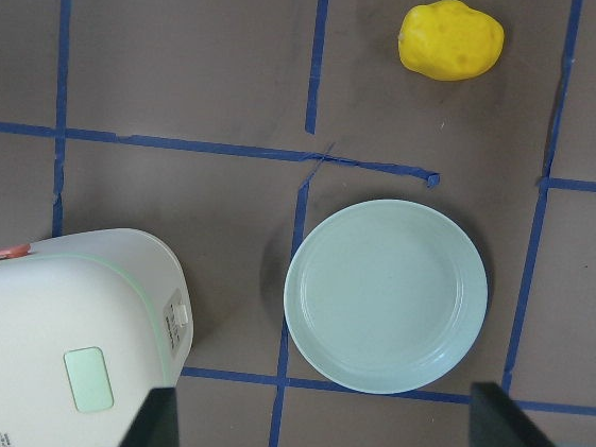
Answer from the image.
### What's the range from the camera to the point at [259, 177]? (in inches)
It's about 19.2 inches away.

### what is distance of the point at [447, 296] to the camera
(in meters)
Close to 0.501 meters.

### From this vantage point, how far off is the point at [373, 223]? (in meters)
0.482 meters from the camera.

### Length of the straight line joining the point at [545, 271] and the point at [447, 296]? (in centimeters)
About 10.5 centimeters.

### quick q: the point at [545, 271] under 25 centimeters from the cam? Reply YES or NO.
NO

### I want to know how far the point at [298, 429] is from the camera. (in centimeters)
I'd estimate 53.8 centimeters.

